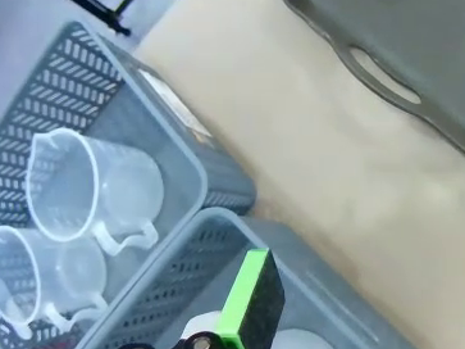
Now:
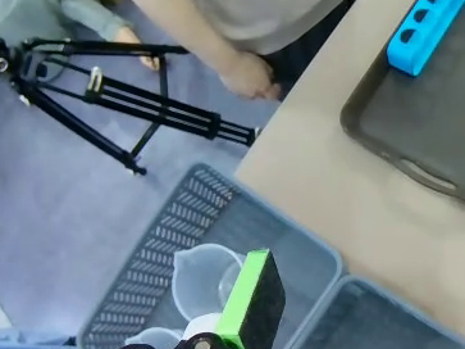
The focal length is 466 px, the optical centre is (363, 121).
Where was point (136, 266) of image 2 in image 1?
[4, 145]
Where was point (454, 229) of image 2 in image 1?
[406, 158]
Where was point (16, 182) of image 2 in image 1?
[4, 38]
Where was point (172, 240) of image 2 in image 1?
[51, 117]
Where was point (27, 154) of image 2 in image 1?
[19, 10]
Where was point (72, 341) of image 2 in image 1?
hidden
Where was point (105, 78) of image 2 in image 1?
out of view
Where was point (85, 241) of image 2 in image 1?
hidden
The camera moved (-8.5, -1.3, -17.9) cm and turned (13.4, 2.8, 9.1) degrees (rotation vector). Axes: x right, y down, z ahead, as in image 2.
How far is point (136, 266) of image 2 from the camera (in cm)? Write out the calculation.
Match in image 1: (4, 145)
Lens distortion: too large to triangulate
Depth by eye ~ 51.2 cm
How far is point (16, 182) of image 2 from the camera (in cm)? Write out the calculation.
Match in image 1: (4, 38)
Lens distortion: too large to triangulate
Depth by eye ~ 180.1 cm
